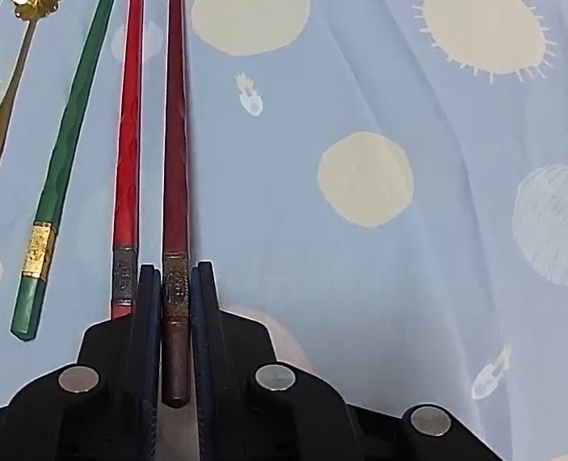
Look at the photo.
distance camera the spot at (28, 102)
Give it in m. Roughly is fine.
=> ~0.18 meters
Work out how far the spot at (540, 74) is from the camera's viewpoint. Give it in m. Roughly is fine.
=> ~0.19 meters
Less than 0.2 meters between the lens and the spot at (401, 302)?
=> yes
Based on this photo, what's the distance between the spot at (238, 87) and the spot at (333, 127)? Give it in m. Roughly is fine.
=> ~0.04 meters
